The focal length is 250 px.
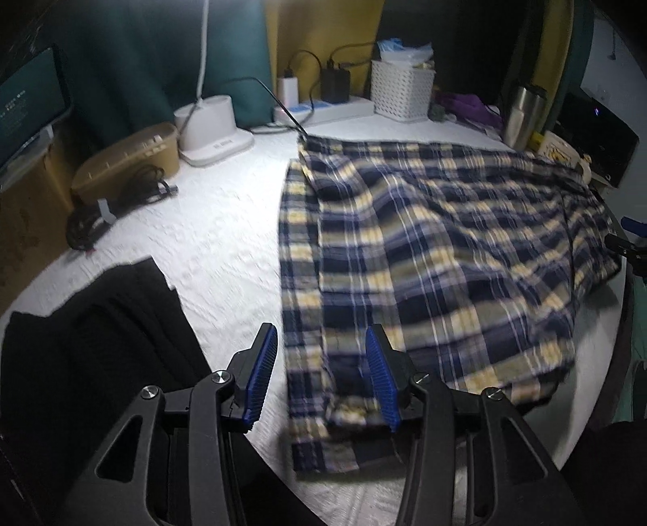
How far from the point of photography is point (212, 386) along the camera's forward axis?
0.231 ft

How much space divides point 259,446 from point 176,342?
8.0 centimetres

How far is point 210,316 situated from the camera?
0.505 feet

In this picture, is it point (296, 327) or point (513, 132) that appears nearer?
point (296, 327)

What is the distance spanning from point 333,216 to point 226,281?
0.101 m

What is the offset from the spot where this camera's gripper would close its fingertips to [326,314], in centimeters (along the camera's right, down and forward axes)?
(0.3, -0.6, 1.6)

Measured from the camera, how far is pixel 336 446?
10.2 cm

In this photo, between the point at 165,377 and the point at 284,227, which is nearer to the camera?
the point at 165,377

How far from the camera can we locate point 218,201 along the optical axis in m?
0.231

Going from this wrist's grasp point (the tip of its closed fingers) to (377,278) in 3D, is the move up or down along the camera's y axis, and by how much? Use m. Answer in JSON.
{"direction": "up", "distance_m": 0.027}

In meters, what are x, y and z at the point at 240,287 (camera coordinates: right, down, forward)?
(-0.058, 0.014, 0.170)

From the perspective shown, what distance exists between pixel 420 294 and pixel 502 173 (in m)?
0.252

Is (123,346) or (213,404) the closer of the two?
(213,404)

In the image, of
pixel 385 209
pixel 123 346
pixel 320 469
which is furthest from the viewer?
pixel 385 209

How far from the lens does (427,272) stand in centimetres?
14.1

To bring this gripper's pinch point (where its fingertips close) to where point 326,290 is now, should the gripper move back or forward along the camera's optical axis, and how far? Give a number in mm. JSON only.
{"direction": "forward", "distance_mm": 28}

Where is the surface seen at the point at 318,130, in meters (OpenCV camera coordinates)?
(-0.006, -0.215, 0.348)

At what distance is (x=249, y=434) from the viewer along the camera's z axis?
109mm

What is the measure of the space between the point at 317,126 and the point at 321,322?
0.342 metres

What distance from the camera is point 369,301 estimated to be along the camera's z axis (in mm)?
150

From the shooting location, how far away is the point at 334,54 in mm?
314

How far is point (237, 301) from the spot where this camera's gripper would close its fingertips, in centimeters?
6.7

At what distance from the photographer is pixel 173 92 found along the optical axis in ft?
0.811

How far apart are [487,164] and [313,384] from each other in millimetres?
312

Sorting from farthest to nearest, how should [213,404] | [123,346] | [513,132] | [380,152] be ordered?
[513,132]
[380,152]
[123,346]
[213,404]

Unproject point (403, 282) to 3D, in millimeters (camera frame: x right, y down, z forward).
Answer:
(51, 9, 149)

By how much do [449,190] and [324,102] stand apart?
29.4 cm
